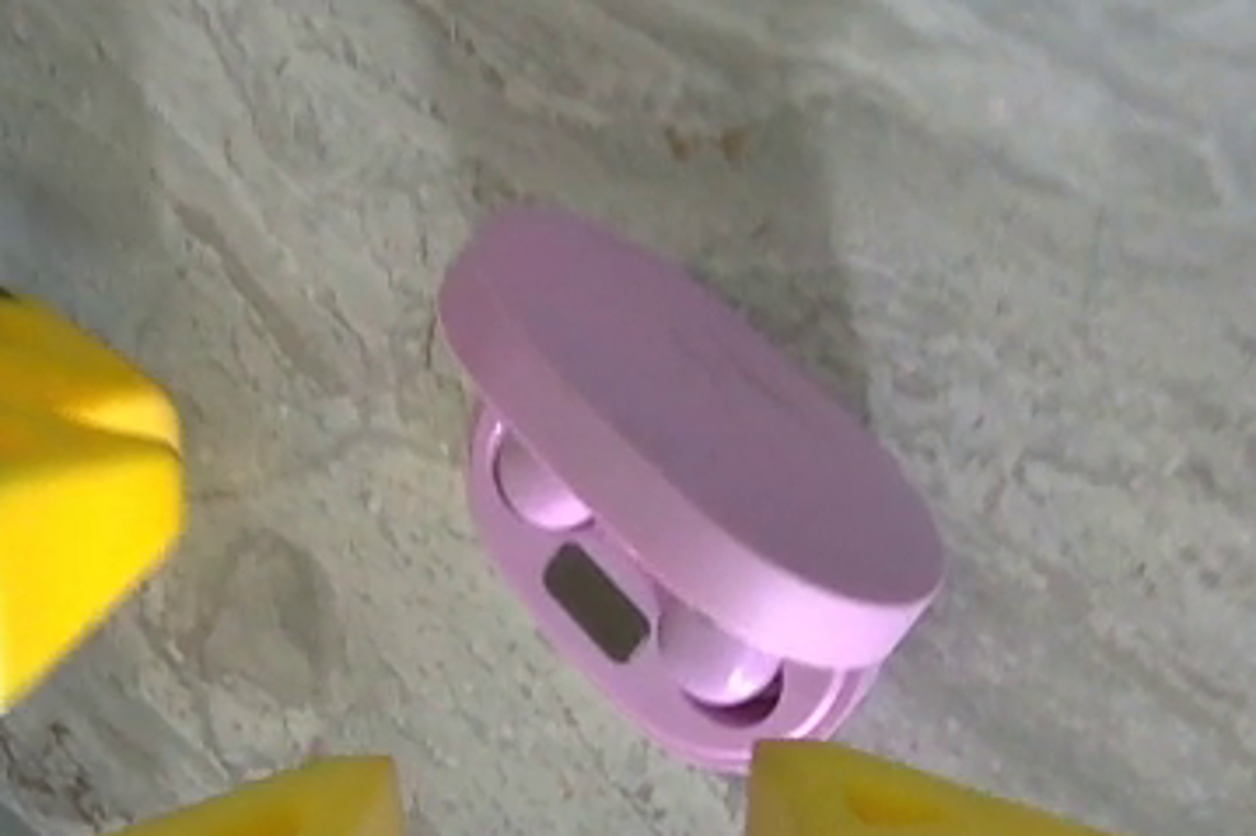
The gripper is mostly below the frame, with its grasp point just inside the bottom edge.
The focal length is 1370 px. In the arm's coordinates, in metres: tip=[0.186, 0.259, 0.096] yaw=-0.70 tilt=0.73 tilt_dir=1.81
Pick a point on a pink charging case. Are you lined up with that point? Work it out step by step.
Pink charging case: pixel (708, 536)
Spot straight below the gripper: (813, 669)
Gap right in the picture ≈ -0.006 m
Gap up in the picture ≈ 0.013 m
Picture right, in the arm's axes = (cos(yaw), sin(yaw)) = (cos(-0.70), sin(-0.70)) = (0.765, -0.644)
Picture up, in the arm's axes = (-sin(yaw), cos(yaw)) = (0.644, 0.765)
Move = gap right × picture right + gap up × picture up = -0.006 × (0.765, -0.644) + 0.013 × (0.644, 0.765) = (0.004, 0.014) m
New position = tip + move = (0.186, 0.259) + (0.004, 0.014) = (0.190, 0.273) m
Length of the move = √(0.004² + 0.014²) = 0.015 m
Lined up (within 0.02 m)? 0.015 < 0.02, so yes
